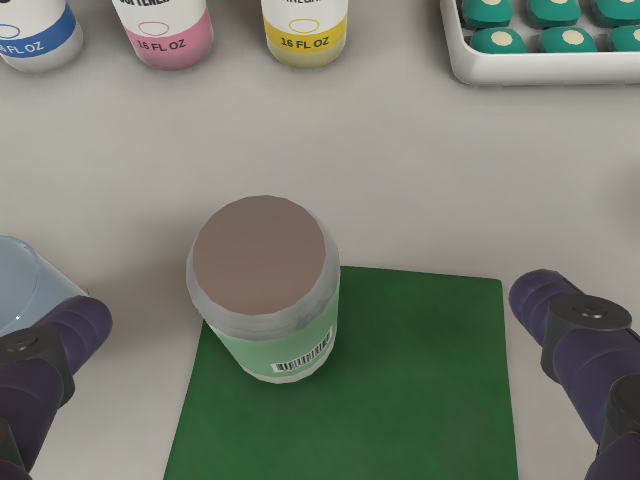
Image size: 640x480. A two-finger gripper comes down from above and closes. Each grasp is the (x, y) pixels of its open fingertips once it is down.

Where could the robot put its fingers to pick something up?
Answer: [[174, 317], [359, 261]]

